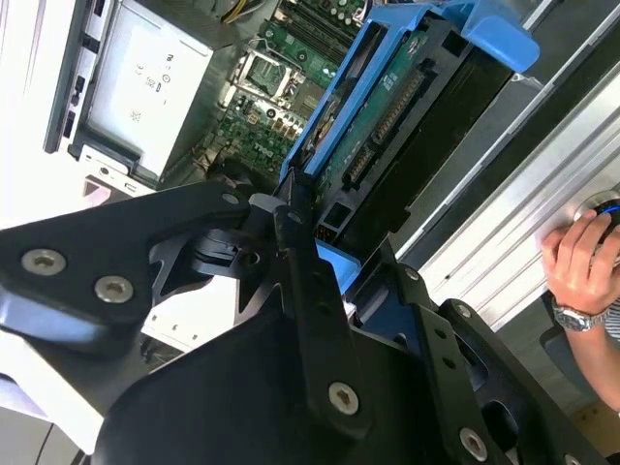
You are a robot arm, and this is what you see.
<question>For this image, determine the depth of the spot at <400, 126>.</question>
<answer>0.118 m.</answer>
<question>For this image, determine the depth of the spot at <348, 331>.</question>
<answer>0.082 m.</answer>
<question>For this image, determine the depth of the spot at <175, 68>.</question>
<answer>0.313 m.</answer>
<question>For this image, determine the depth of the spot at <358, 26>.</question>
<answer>0.394 m.</answer>
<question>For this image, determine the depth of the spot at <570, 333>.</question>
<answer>0.600 m.</answer>
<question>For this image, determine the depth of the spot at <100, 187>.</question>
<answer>0.516 m.</answer>
